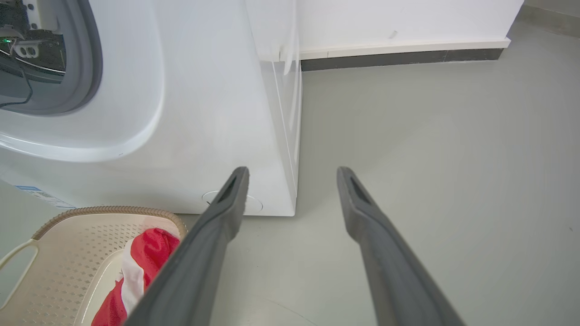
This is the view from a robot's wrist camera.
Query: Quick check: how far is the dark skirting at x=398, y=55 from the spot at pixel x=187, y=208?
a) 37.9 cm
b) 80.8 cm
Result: b) 80.8 cm
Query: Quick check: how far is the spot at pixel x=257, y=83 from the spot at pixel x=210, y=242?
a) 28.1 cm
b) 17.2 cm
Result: b) 17.2 cm
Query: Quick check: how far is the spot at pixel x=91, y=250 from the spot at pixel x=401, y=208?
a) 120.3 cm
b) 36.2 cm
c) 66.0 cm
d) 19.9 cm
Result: c) 66.0 cm
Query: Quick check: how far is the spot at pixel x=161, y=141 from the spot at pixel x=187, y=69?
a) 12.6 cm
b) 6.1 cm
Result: a) 12.6 cm
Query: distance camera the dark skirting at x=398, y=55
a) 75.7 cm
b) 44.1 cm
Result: a) 75.7 cm
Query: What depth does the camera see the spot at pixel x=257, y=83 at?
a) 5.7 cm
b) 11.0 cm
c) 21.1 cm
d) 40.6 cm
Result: c) 21.1 cm
